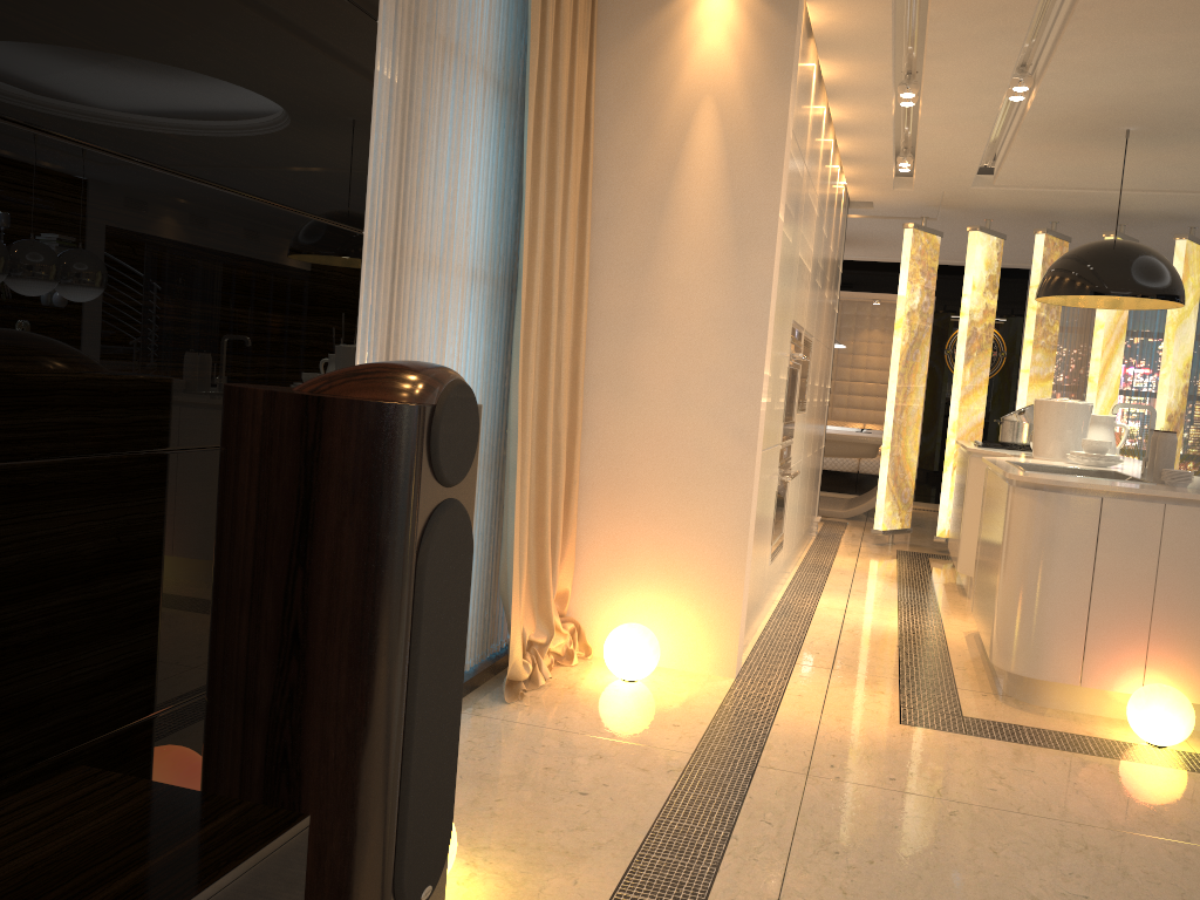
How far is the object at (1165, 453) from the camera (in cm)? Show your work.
Opposite edges: (1162, 430), (1160, 482)
Actual size ≈ 20.6 cm
Apparent size = √((1162 − 1160)² + (482 − 430)²) = 52 px
Focal length ≈ 1040 px
Depth = focal length × actual size ÷ apparent size = 1040 × 20.6 ÷ 52 = 412.0 cm
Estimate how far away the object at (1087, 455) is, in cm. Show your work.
Opposite edges: (1067, 455), (1120, 456)
Actual size ≈ 26.5 cm
Apparent size = √((1120 − 1067)² + (456 − 455)²) = 53 px
Depth = focal length × actual size ÷ apparent size = 1040 × 26.5 ÷ 53 = 520.0 cm
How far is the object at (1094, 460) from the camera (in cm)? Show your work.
Opposite edges: (1066, 457), (1123, 462)
Actual size ≈ 28.2 cm
Apparent size = √((1123 − 1066)² + (462 − 457)²) = 57 px
Depth = focal length × actual size ÷ apparent size = 1040 × 28.2 ÷ 57 = 514.5 cm
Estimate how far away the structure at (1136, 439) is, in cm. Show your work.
Opposite edges: (1142, 403), (1142, 476)
Actual size ≈ 30.6 cm
Apparent size = 476 − 403 = 73 px
Depth = focal length × actual size ÷ apparent size = 1040 × 30.6 ÷ 73 = 435.9 cm
